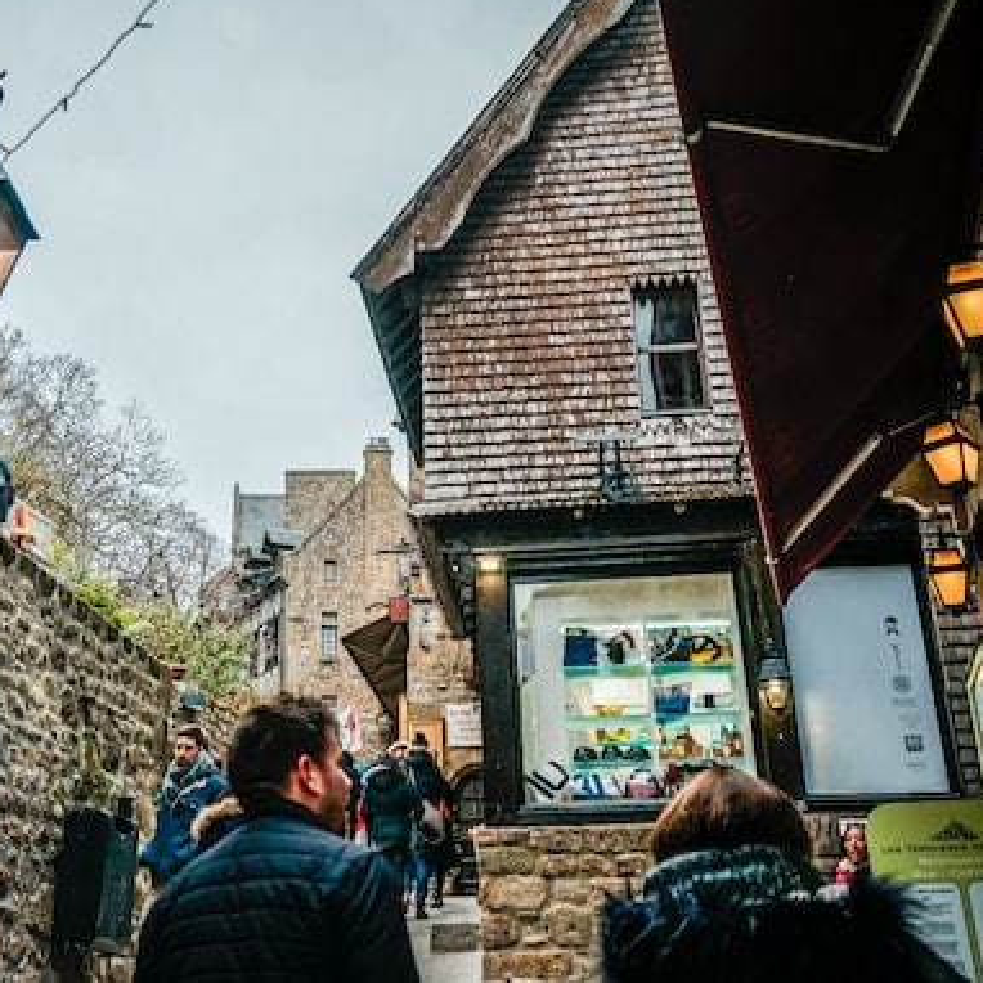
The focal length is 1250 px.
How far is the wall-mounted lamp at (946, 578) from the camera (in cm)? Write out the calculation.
Endpoints: (945, 546), (952, 612)
Real span ≈ 36.9 cm
Apparent span = √((952 - 945)² + (612 - 546)²) = 66 px
Depth = focal length × real span / apparent span = 1250 × 36.9 / 66 = 698.9 cm
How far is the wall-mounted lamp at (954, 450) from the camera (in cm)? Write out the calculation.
Endpoints: (952, 419), (952, 490)
Real span ≈ 32.7 cm
Apparent span = 490 - 419 = 71 px
Depth = focal length × real span / apparent span = 1250 × 32.7 / 71 = 575.7 cm
